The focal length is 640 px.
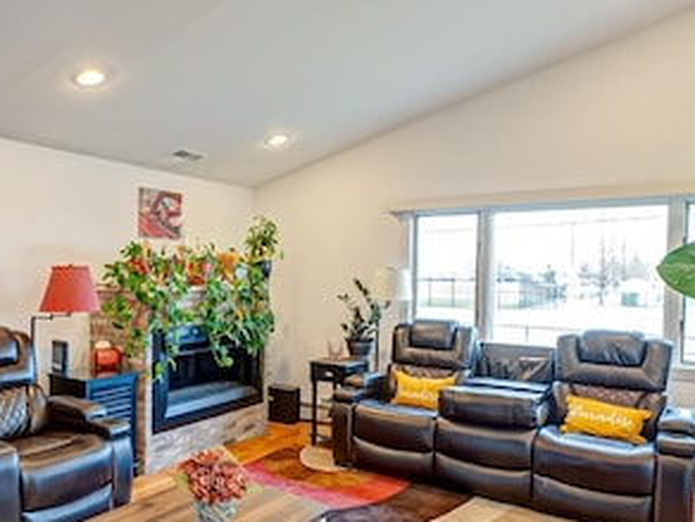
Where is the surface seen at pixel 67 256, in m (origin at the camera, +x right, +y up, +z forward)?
(-2.06, 0.04, 4.34)

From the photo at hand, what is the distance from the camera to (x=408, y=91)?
514 cm

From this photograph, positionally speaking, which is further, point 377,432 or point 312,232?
point 312,232

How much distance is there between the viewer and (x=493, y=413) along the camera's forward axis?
434 centimetres

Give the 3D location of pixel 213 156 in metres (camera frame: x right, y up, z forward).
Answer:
(-1.15, 0.87, 5.26)

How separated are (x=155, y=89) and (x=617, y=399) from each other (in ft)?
11.6

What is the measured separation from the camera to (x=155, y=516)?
2264mm

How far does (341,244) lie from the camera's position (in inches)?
241

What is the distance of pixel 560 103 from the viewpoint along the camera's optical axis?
5.40 meters

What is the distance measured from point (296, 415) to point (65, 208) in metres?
2.89

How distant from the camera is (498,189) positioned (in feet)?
18.2

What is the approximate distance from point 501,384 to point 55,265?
322 cm

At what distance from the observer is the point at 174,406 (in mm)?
4695

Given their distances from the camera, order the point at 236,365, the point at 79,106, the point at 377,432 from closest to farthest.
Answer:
the point at 79,106 → the point at 377,432 → the point at 236,365

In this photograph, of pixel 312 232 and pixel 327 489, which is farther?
pixel 312 232

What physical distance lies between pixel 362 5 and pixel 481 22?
0.97m

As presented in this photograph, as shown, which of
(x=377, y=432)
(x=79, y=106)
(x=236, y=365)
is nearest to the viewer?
(x=79, y=106)

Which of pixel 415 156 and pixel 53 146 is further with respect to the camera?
pixel 415 156

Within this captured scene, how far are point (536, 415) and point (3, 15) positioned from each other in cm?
382

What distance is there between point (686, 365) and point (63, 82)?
4576mm

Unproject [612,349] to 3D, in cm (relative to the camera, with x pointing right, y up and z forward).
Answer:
(165, -60, 475)

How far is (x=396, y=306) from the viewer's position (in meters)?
5.94

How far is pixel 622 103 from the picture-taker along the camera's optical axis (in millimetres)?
5219
